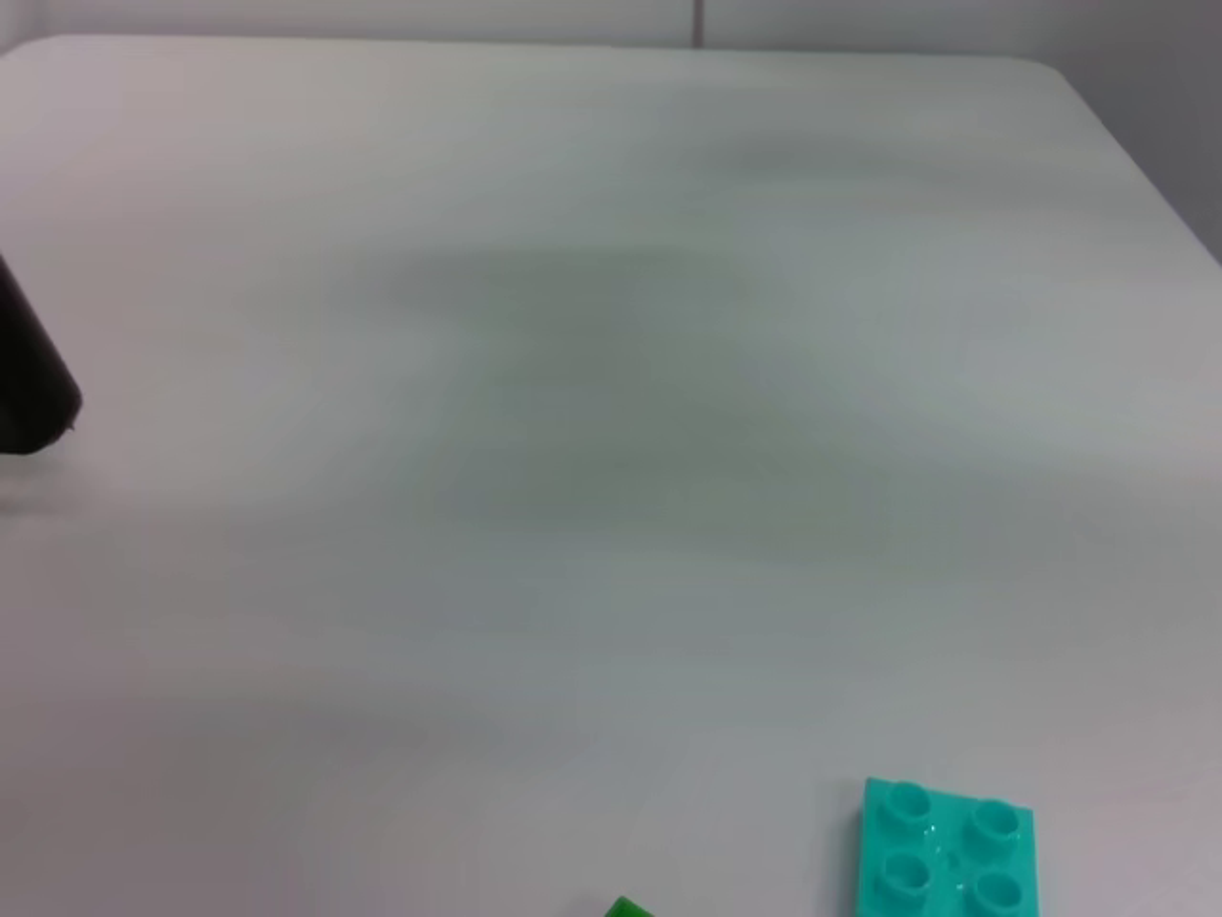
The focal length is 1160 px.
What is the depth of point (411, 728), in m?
0.25
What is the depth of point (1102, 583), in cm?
29.1
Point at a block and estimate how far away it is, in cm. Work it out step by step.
Position in the image: (944, 854)
Opposite edges: (862, 847), (1035, 847)
Apparent size = 1035 - 862 = 173 px
Actual size ≈ 3.2 cm
Distance from the camera = focal length × actual size / apparent size = 1160 × 3.2 / 173 = 21.5 cm
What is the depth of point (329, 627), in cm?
27.7
